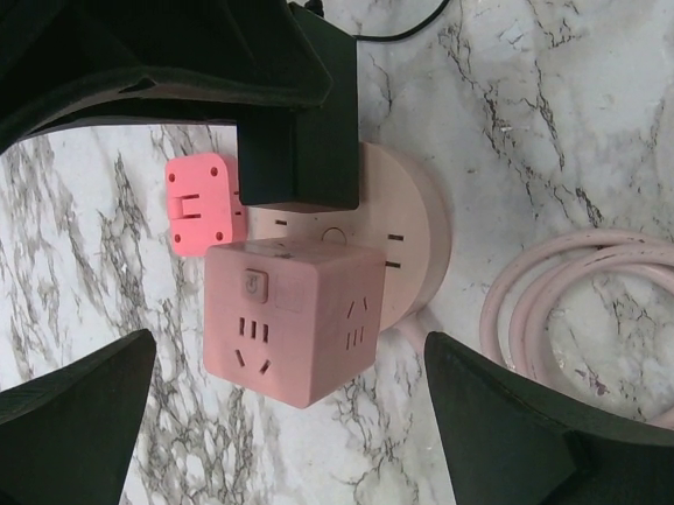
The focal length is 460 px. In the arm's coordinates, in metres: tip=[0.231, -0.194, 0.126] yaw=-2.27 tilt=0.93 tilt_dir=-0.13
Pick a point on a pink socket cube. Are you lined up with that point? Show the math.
Pink socket cube: pixel (290, 303)
Going straight down, the gripper lands at: (396, 307)
Error right in the picture: about -0.017 m
Error up in the picture: about 0.008 m
Picture right, in the arm's axes = (cos(yaw), sin(yaw)) = (cos(-2.27), sin(-2.27)) = (-0.644, -0.765)
Picture up, in the arm's axes = (-sin(yaw), cos(yaw)) = (0.765, -0.644)
Move = error right * picture right + error up * picture up = -0.017 * (-0.644, -0.765) + 0.008 * (0.765, -0.644) = (0.017, 0.008) m
Target = tip + move = (0.231, -0.194) + (0.017, 0.008) = (0.248, -0.186) m
Length of the move = sqrt(0.017^2 + 0.008^2) = 0.019 m
Lined up (within 0.02 m)? 0.019 < 0.02, so yes
